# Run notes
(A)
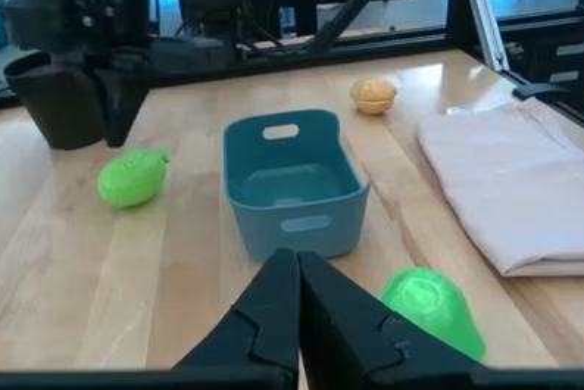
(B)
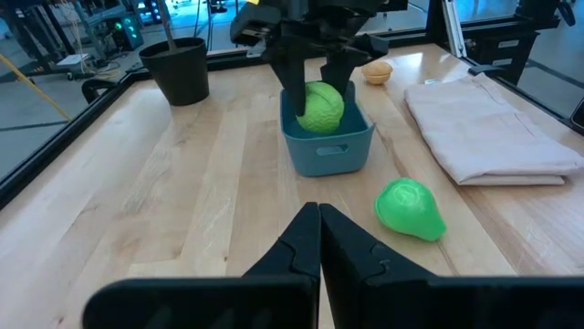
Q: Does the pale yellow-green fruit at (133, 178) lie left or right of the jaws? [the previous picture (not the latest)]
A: Left
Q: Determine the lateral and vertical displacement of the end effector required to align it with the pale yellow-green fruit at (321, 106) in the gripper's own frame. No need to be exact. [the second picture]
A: 2 centimeters to the right, 1 centimeter up
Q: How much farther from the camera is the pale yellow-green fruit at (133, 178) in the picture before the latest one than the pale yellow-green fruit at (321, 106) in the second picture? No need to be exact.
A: 12 centimeters
